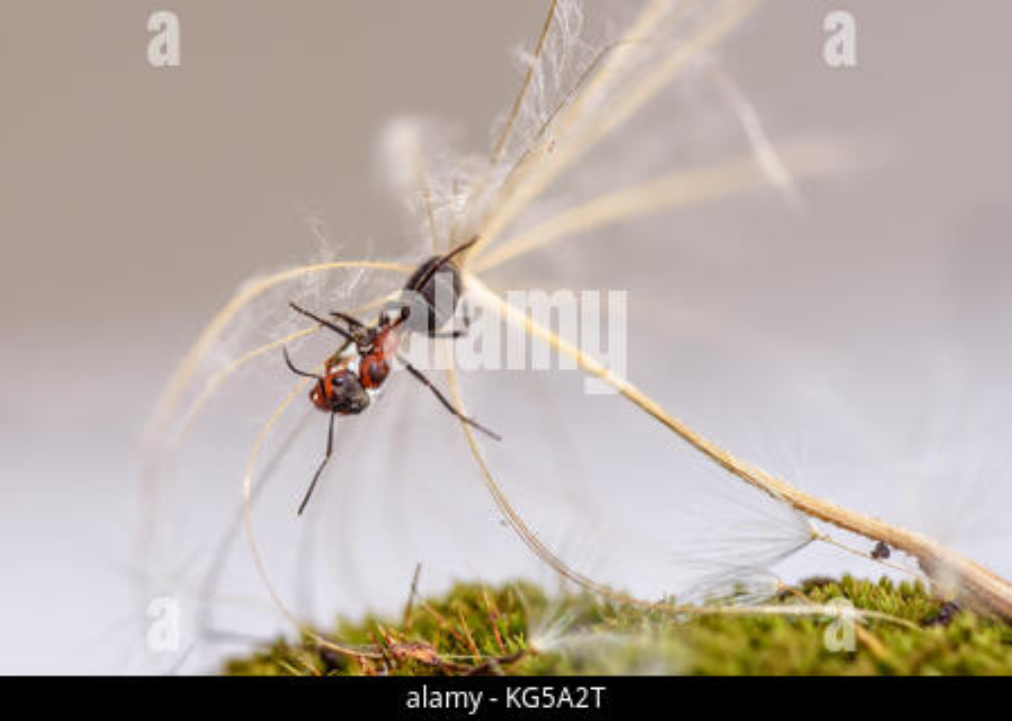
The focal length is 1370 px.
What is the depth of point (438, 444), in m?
0.052
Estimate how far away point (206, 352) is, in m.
0.049
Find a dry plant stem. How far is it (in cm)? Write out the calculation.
Pixel: (609, 591)
Edges: (460, 424), (911, 627)
Apparent span = √((911 - 460)² + (627 - 424)²) = 495 px
True span ≈ 1.7 cm
Distance from the camera = focal length × true span / apparent span = 1370 × 1.7 / 495 = 4.7 cm
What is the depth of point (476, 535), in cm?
5.2
